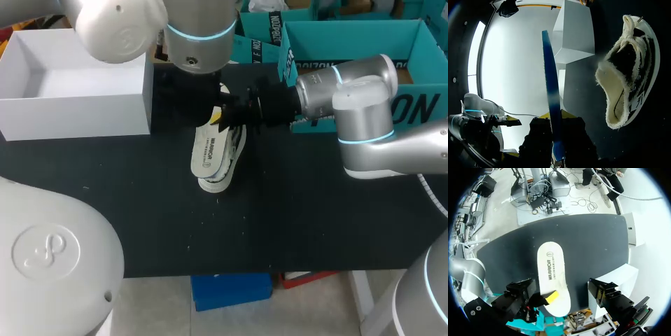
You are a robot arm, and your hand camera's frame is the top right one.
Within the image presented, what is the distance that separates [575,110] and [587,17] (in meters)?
0.505

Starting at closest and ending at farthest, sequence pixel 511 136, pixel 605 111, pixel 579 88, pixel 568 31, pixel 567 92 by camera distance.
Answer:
pixel 605 111 < pixel 568 31 < pixel 579 88 < pixel 567 92 < pixel 511 136

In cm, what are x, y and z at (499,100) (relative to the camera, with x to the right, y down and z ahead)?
(-129.4, 37.1, 133.4)

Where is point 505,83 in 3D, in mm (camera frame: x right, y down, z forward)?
(-1076, 2, 1326)

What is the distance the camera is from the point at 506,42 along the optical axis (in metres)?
1.172

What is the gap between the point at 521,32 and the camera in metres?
1.175

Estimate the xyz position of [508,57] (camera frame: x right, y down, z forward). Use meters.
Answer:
(-0.986, -0.501, 1.250)

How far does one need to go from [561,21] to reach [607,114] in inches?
21.63

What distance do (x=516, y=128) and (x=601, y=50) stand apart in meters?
2.006

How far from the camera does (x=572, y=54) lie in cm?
32.6

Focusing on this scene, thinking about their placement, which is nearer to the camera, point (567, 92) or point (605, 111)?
point (605, 111)

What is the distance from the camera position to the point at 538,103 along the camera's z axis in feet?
5.102

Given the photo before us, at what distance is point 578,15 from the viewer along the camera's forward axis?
24.9 centimetres

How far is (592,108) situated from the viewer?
0.296 m

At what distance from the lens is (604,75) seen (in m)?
0.134

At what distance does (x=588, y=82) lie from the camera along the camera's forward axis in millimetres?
339

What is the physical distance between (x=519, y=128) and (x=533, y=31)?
6.817 feet

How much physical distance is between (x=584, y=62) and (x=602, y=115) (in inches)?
10.00

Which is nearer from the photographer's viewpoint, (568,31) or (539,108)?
(568,31)

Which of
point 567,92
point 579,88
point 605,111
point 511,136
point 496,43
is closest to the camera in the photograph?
point 605,111

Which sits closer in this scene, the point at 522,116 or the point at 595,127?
the point at 595,127

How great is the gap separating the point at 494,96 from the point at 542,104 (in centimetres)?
111.3

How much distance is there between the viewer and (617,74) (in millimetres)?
78
